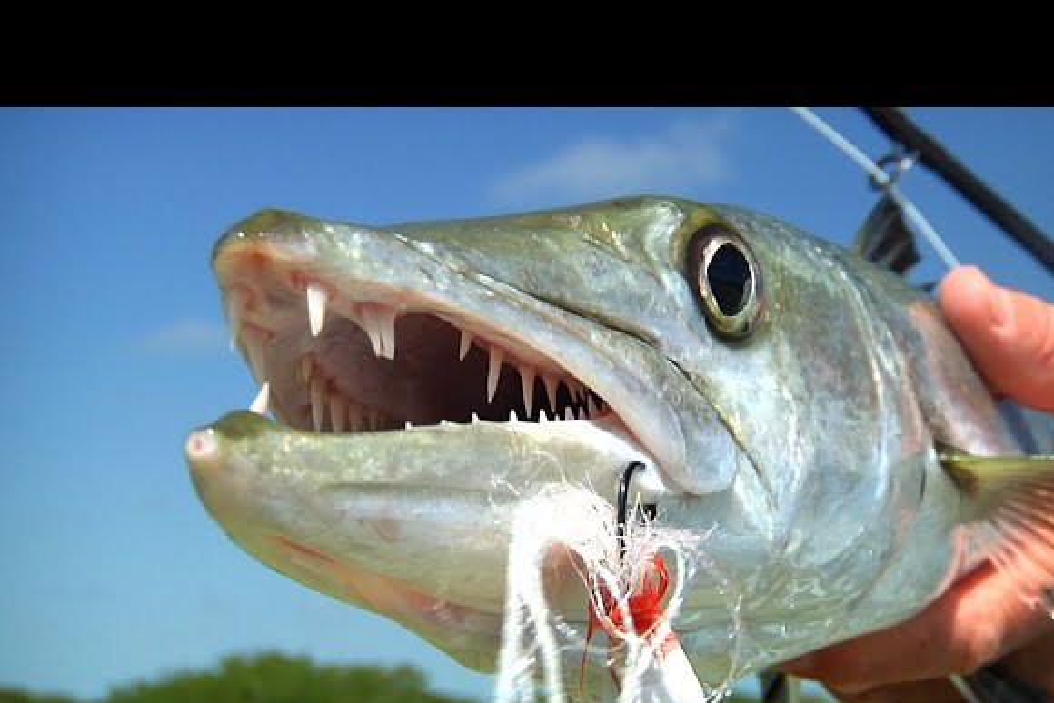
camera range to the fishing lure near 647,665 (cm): 27.3
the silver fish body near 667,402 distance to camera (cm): 31.2
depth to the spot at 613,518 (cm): 29.3
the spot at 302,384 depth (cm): 30.7
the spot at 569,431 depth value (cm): 29.5
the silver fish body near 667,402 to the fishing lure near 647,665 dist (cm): 5.9
